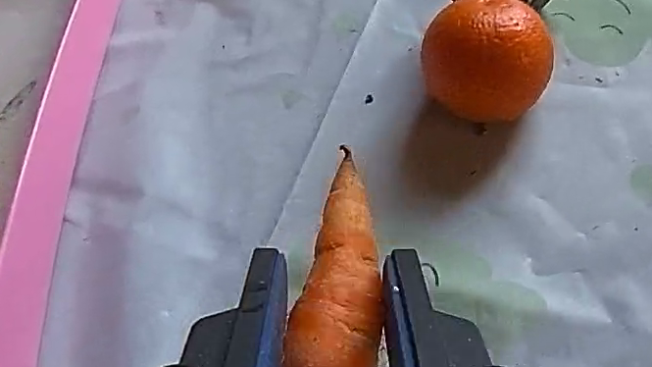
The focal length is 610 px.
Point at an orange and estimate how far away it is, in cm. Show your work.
Location: (490, 45)
Endpoints: (421, 57), (553, 57)
Span in the image = 553 − 421 = 132 px
True span ≈ 3.8 cm
Depth = focal length × true span ÷ span in the image = 610 × 3.8 ÷ 132 = 17.6 cm
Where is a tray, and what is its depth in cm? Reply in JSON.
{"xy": [0, 19], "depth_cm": 27.9}
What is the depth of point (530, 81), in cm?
16.3
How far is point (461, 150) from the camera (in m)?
0.178
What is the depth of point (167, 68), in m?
0.230
